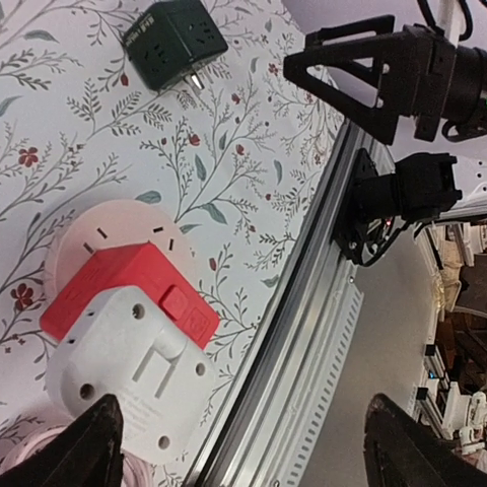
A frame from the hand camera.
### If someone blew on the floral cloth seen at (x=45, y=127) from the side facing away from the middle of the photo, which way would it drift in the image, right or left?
right

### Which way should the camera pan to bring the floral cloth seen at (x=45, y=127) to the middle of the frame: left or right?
left

